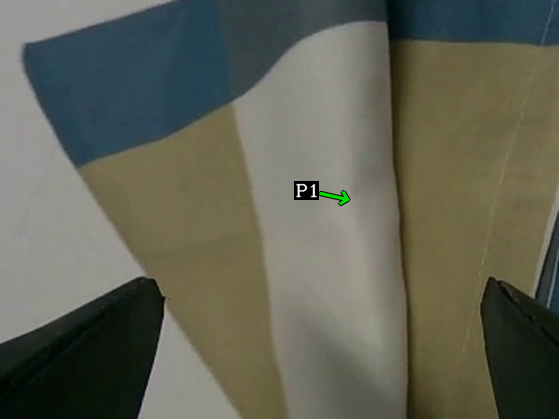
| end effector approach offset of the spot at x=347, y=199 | 6 cm |
